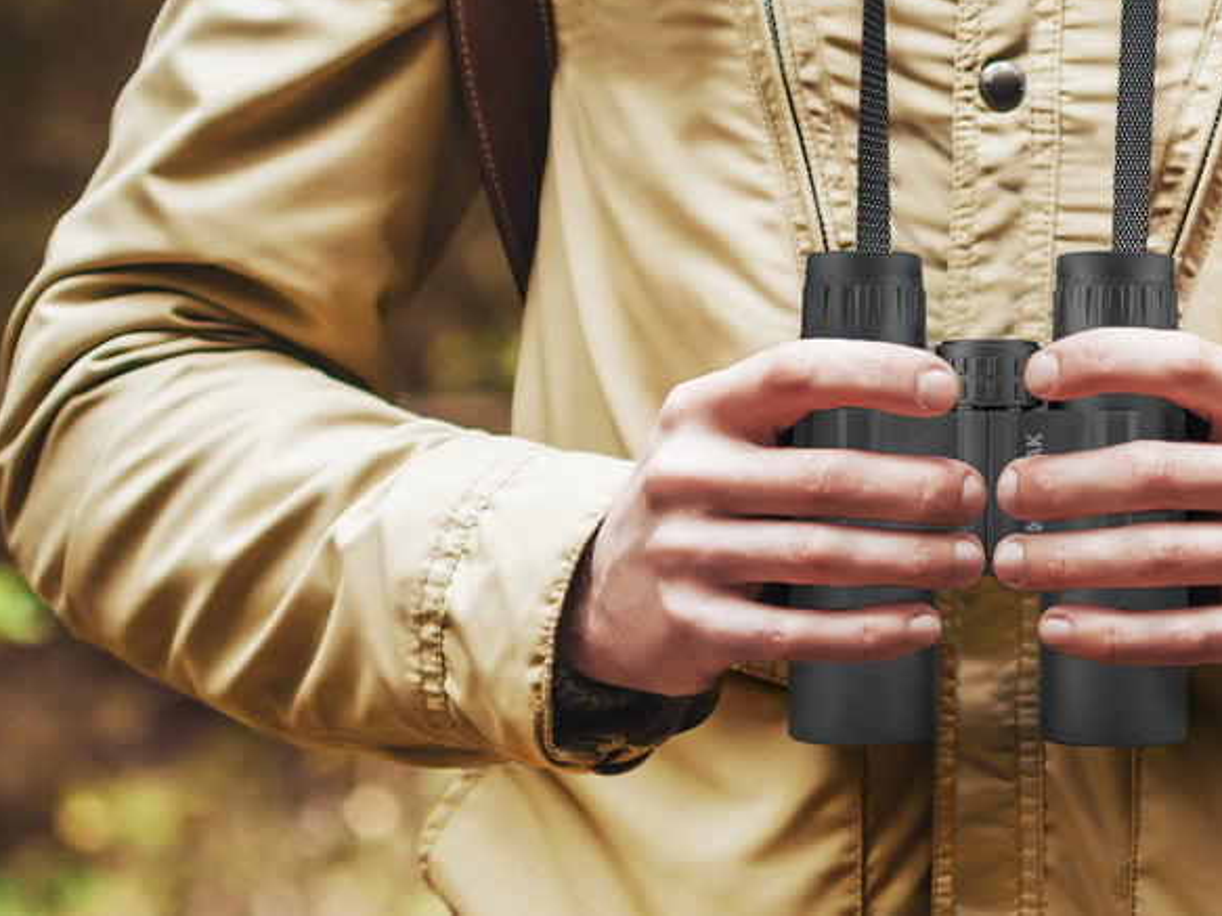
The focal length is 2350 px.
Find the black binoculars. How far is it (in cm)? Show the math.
Pixel: (988, 451)
Opposite edges: (927, 736), (1059, 256)
Apparent size = √((1059 - 927)² + (736 - 256)²) = 498 px
Physical size ≈ 13.8 cm
Distance = focal length × physical size / apparent size = 2350 × 13.8 / 498 = 65.1 cm
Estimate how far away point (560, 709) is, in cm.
69.1
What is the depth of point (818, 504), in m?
0.627
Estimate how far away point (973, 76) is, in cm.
75.3
